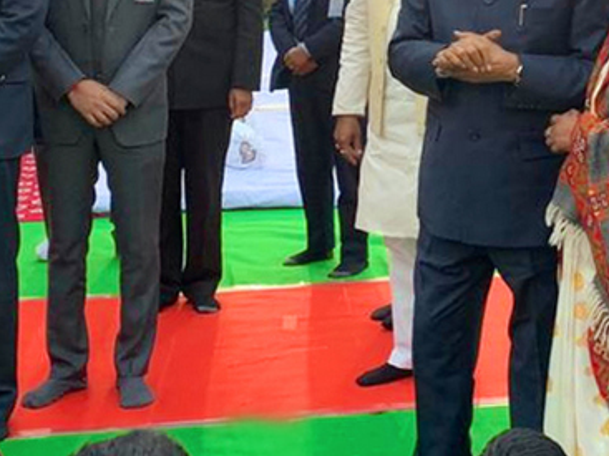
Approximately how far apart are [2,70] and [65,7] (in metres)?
0.39

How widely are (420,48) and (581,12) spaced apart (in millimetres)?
404

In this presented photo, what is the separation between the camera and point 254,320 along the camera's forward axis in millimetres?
5432

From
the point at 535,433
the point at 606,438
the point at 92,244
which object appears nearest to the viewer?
the point at 535,433

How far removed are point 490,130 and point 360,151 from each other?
127 cm

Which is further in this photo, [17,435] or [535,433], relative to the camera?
[17,435]

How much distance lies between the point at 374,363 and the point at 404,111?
2.87 feet

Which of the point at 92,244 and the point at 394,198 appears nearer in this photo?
the point at 394,198

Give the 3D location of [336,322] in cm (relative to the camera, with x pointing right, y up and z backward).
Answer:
(12, -35, -542)

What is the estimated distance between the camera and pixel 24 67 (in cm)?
428

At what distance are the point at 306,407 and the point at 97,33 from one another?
1.32 meters

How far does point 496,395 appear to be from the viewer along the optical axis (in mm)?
4671

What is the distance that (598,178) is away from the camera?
3.17 m

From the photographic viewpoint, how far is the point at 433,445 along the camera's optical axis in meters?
3.64

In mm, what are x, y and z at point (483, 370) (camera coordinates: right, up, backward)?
(598, -474, -4918)

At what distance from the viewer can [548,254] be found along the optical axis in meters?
3.53

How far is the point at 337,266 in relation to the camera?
20.2ft

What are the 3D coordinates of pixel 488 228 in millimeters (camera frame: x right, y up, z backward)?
(442, 1, -3508)

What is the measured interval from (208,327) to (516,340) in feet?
6.34

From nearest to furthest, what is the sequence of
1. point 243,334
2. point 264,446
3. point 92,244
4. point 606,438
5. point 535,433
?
point 535,433, point 606,438, point 264,446, point 243,334, point 92,244

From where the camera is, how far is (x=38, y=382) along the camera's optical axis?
15.8 ft

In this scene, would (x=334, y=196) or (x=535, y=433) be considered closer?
(x=535, y=433)

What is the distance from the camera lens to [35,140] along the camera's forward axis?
4.63 metres
